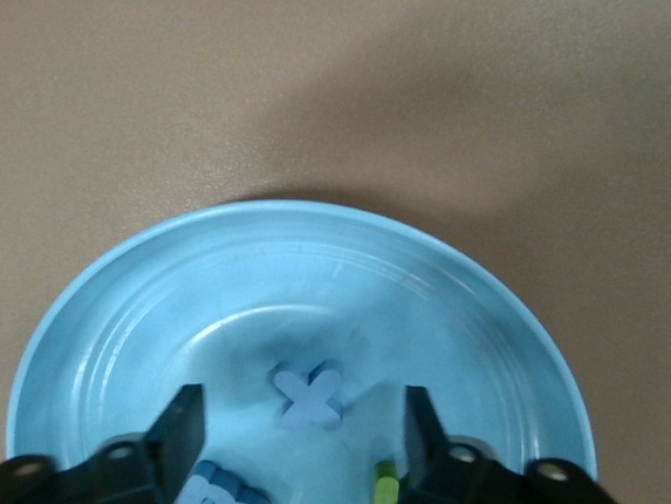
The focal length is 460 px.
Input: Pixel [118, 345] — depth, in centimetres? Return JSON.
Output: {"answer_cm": 16.5}
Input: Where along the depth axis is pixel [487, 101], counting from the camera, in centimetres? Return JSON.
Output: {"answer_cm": 14.8}
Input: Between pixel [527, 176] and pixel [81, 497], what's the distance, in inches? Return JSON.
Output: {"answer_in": 6.1}
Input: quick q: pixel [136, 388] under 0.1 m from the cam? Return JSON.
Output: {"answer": false}
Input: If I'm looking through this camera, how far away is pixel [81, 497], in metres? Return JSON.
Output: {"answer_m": 0.102}
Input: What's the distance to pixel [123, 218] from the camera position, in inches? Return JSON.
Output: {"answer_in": 6.5}
